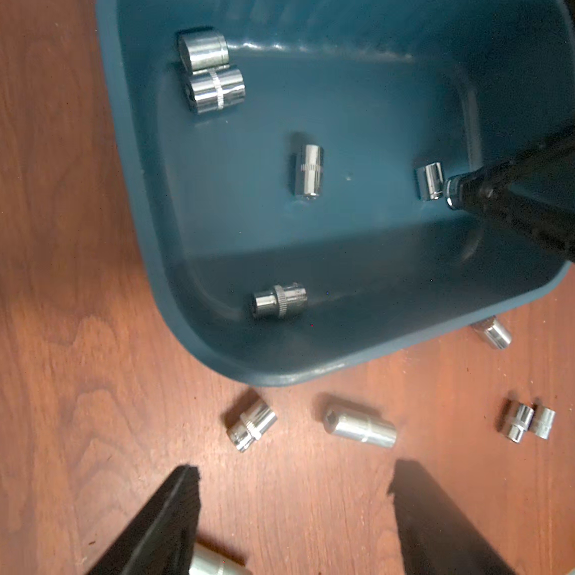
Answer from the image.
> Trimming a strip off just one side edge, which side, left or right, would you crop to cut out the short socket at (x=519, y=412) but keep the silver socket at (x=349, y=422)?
Right.
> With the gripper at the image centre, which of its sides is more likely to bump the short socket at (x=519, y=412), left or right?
Right.
